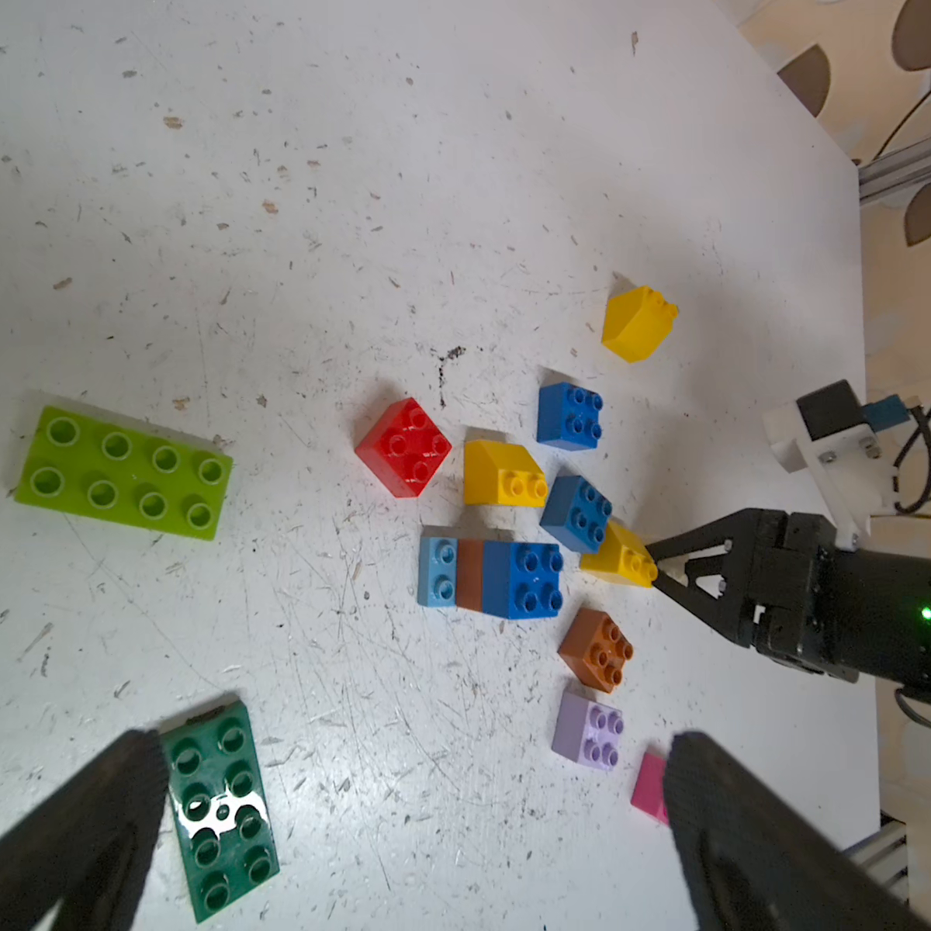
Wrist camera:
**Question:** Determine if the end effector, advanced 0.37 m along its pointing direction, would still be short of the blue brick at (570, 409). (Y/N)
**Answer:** N

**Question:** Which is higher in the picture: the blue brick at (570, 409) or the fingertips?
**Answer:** the blue brick at (570, 409)

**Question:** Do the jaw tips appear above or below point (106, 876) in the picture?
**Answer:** above

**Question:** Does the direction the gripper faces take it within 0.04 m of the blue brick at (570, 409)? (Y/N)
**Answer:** N

